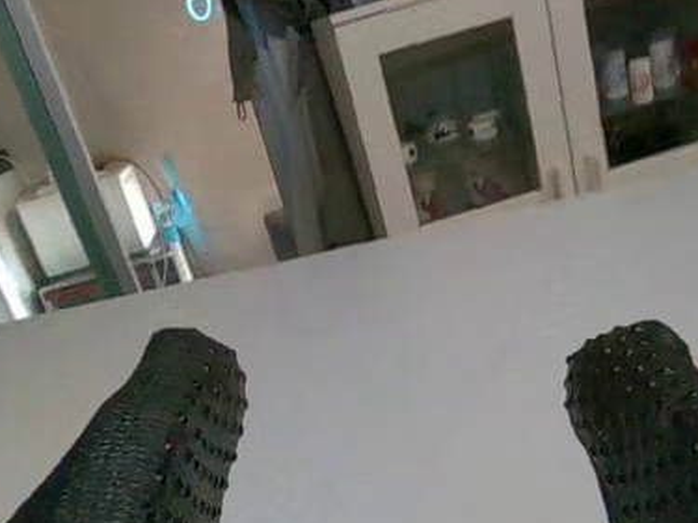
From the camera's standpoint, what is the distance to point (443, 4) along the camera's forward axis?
1074mm

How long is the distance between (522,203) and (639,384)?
1107 mm

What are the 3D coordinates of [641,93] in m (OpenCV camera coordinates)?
(0.456, -0.261, 1.181)

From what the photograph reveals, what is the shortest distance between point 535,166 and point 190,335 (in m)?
1.12

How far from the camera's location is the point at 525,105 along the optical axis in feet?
3.72

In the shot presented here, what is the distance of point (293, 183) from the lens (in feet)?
4.51

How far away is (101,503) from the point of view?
0.06 m

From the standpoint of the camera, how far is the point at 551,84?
1.12 metres

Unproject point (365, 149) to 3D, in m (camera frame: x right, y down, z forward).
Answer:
(0.024, -0.165, 1.131)

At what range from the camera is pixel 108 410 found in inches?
3.07

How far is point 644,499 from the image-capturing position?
0.08m

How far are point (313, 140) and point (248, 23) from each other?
237 millimetres

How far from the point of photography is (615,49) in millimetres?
1161

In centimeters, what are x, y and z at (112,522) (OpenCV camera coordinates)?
(-2.0, 2.2, 6.3)

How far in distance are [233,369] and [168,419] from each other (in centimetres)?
2.7

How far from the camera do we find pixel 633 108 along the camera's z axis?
46.90 inches

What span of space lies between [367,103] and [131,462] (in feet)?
3.51
